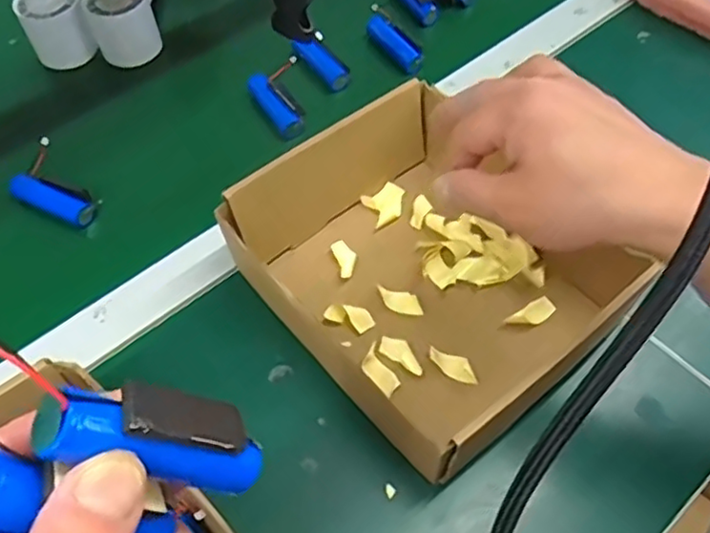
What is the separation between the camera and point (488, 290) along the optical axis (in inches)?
16.91

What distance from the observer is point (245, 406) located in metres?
0.392

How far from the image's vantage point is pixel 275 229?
0.431 m

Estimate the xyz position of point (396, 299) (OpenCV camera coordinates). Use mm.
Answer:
(27, 22, 424)

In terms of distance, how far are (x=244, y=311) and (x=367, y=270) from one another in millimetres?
87

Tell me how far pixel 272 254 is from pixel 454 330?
13.1 centimetres

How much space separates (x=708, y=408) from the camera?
15.86 inches

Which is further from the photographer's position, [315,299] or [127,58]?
[127,58]

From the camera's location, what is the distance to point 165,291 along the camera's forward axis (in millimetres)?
432

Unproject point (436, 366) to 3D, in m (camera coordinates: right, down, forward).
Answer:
(0.051, 0.062, 0.402)

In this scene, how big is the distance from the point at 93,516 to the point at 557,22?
0.597 metres

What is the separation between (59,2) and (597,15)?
46.6 cm

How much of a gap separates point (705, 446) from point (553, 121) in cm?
26.3

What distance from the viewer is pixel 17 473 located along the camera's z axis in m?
0.159

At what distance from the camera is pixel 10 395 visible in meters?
0.332

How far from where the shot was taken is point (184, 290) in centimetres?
43.2

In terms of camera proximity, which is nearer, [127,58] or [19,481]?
[19,481]

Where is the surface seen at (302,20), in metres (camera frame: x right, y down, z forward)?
(-0.032, -0.149, 0.391)

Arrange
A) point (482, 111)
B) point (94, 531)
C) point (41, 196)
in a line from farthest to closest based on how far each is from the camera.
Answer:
point (41, 196) → point (482, 111) → point (94, 531)

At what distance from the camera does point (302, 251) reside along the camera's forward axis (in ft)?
1.477

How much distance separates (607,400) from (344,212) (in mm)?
225

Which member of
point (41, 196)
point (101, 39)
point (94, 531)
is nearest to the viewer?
point (94, 531)
